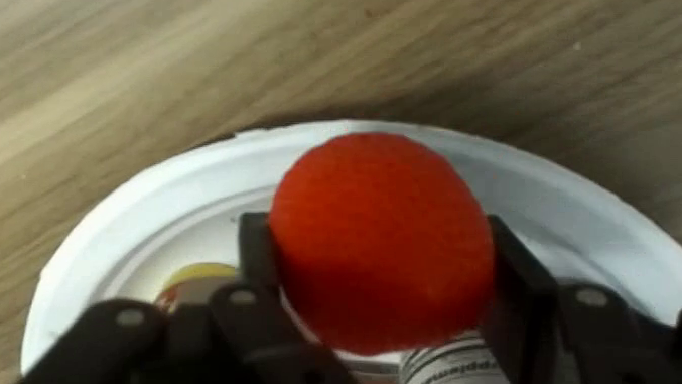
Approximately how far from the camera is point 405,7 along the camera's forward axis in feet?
0.61

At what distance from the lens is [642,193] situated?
0.21 meters

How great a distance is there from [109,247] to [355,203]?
92 millimetres

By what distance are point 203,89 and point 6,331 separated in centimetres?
11.9

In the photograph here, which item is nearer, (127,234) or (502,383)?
(502,383)

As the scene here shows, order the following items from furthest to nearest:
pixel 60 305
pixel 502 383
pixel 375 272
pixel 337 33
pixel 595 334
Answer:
1. pixel 60 305
2. pixel 337 33
3. pixel 502 383
4. pixel 375 272
5. pixel 595 334

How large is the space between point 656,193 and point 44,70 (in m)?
0.17

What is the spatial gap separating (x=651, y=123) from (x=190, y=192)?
119mm

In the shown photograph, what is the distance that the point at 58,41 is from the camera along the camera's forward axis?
19.6 cm

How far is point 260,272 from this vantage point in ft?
0.45

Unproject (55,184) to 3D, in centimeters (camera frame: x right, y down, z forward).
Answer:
(-8.7, -0.2, 21.7)

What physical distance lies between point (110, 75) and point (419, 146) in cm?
9.3

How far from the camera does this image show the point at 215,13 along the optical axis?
190mm

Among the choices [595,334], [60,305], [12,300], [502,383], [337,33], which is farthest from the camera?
[12,300]

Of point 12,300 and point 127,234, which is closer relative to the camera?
point 127,234

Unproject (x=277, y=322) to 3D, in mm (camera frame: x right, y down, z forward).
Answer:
(-10, 21, 118)

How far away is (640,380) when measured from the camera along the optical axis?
4.06 inches

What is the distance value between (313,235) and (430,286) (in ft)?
0.08

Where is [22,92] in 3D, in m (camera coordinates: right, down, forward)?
(-0.092, -0.029, 0.203)

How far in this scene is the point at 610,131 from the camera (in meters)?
0.20

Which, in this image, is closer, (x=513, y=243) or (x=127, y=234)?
(x=513, y=243)

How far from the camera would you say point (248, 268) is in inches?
5.41

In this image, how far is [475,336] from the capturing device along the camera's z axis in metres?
0.18
